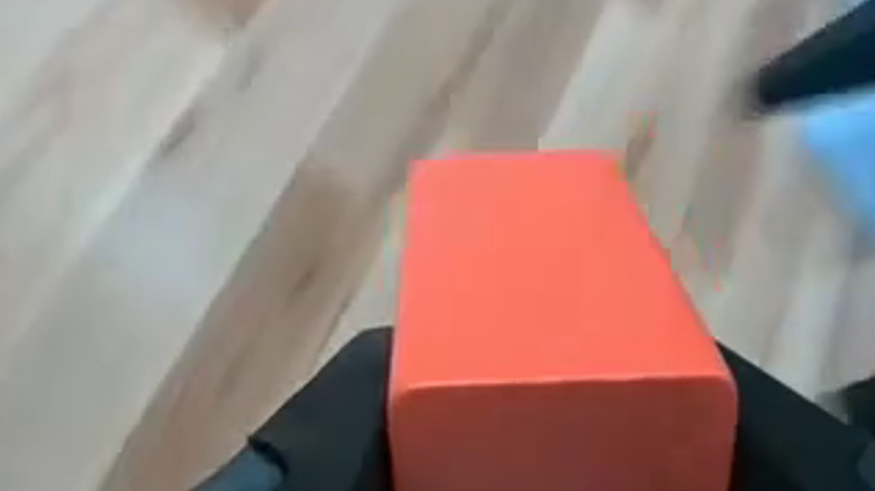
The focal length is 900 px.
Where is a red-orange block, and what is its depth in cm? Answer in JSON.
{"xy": [564, 395], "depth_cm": 7.7}
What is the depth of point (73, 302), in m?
0.276
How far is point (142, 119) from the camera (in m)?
0.301
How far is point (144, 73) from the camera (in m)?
0.304
